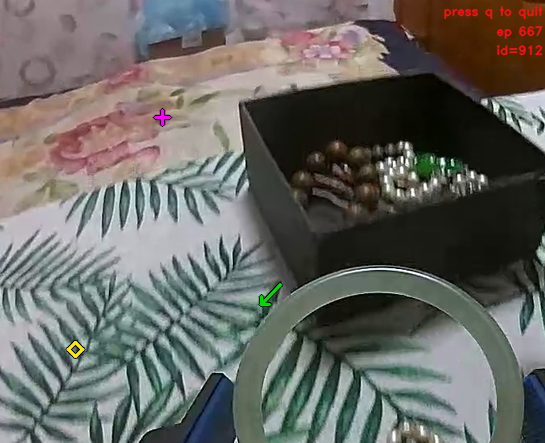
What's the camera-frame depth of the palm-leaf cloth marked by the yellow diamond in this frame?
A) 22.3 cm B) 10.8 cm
A
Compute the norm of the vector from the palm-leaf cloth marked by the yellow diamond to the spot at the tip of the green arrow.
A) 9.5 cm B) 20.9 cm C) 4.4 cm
A
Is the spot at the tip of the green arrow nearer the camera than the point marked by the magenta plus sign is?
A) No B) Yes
B
